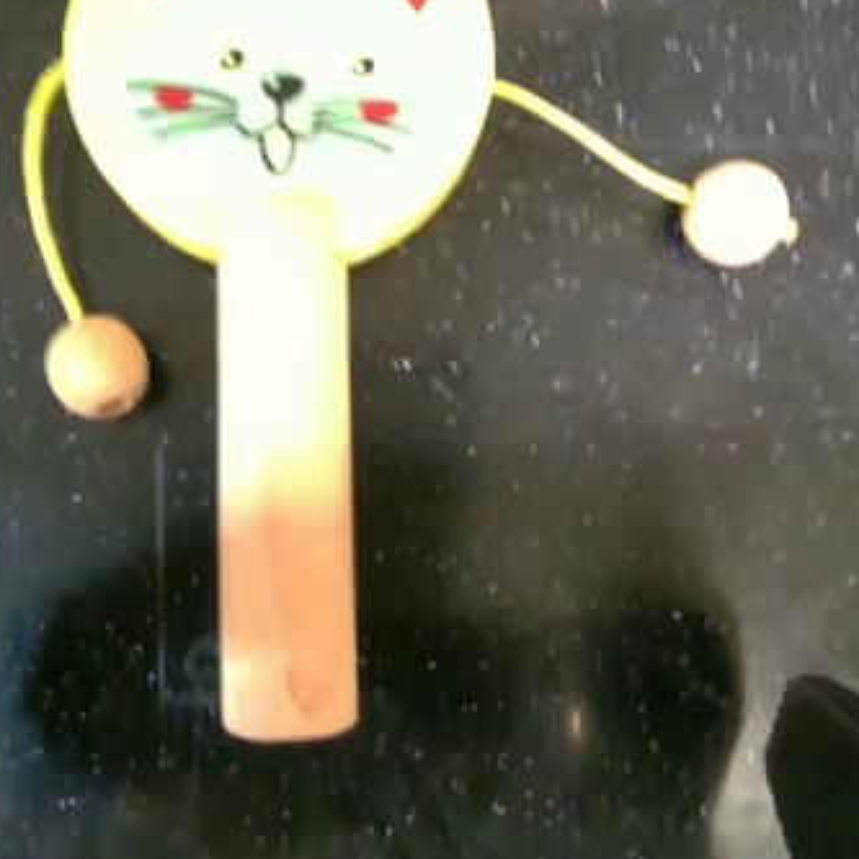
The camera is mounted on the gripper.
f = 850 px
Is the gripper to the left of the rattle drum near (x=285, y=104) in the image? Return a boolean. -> false
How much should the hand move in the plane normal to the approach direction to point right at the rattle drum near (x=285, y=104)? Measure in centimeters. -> left 1.1cm, up 6.0cm
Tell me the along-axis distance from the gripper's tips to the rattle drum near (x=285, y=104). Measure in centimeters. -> 2.9cm
